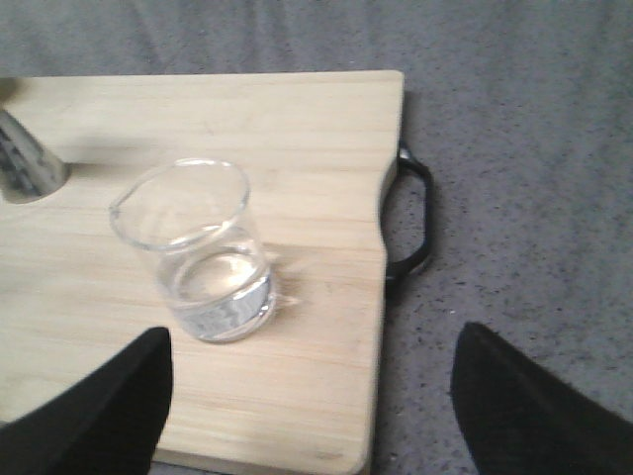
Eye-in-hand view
Query: How far does the camera sit from pixel (402, 391), in inches?
Result: 7.6
Query: Could you estimate how far pixel (462, 393) is from the camera, in inches?
Result: 4.4
Query: Is it pixel (484, 436) or pixel (98, 403) that's farther from the camera?
Result: pixel (484, 436)
Query: Distance of pixel (458, 368) from the lens, in inches?
Result: 4.5
Query: At what distance from the camera does pixel (573, 206) appear, in inches?
Result: 10.0
Query: How far off is pixel (80, 54) from whoever took this picture, in inches?
Result: 19.1
